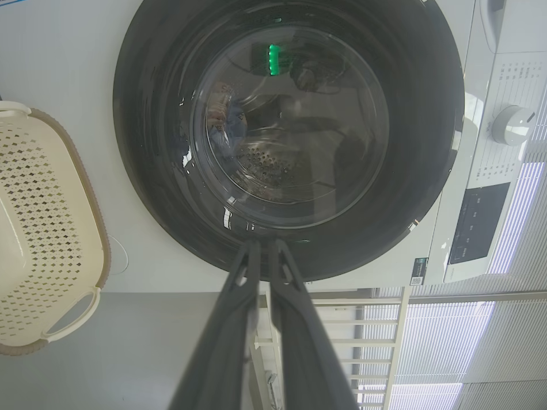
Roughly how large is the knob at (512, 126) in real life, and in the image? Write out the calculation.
Actual size ≈ 5.3 cm
Edge pixels: (504, 144), (521, 107)
Size in pixels = √((521 - 504)² + (144 - 107)²) = 41 px
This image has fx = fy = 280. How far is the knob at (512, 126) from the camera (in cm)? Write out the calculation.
Depth = focal length · actual size / size in pixels = 280 · 5.3 / 41 = 36.2 cm
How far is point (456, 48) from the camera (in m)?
0.33
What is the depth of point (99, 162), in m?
0.46
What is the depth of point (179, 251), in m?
0.54
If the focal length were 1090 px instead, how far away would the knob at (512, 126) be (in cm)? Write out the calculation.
Depth = focal length · actual size / size in pixels = 1090 · 5.3 / 41 = 140.9 cm
